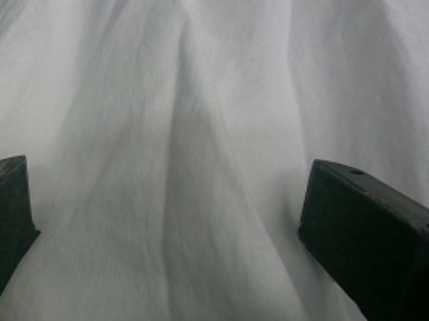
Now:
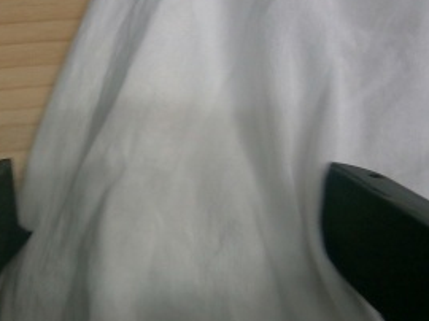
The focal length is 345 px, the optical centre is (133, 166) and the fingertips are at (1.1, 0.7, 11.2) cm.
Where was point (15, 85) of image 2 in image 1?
out of view
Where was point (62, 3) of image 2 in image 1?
out of view
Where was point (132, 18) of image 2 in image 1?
out of view
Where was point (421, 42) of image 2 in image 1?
[253, 49]
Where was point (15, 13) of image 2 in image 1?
out of view
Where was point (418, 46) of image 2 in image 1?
[252, 53]
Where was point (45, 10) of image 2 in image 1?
out of view
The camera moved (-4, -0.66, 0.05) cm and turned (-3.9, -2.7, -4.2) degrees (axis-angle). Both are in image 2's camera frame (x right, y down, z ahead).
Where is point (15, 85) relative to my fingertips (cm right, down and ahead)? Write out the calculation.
Same point in image 1: out of view, so can't triangulate
Estimated depth ≈ 12.3 cm
Right of the camera = (x - centre x) · depth / focal length = (15 - 133) · 12.3 / 345 = -4.2 cm
Down from the camera = (y - centre y) · depth / focal length = (85 - 166) · 12.3 / 345 = -2.9 cm
Offset = (right, down, depth) - fingertips = (-4.2, -2.9, 12.3) - (1.1, 0.7, 11.2) = (-5.3, -3.6, 1.1) cm
Is that point where the fingertips would close? no
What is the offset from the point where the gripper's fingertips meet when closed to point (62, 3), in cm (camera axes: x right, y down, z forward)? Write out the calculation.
Same point in image 1: out of view, so can't triangulate
Estimated depth ≈ 13.9 cm
Right of the camera = (x - centre x) · depth / focal length = (62 - 133) · 13.9 / 345 = -2.9 cm
Down from the camera = (y - centre y) · depth / focal length = (3 - 166) · 13.9 / 345 = -6.6 cm
Offset = (right, down, depth) - fingertips = (-2.9, -6.6, 13.9) - (1.1, 0.7, 11.2) = (-4.0, -7.3, 2.7) cm
Is that point where the fingertips would close? no
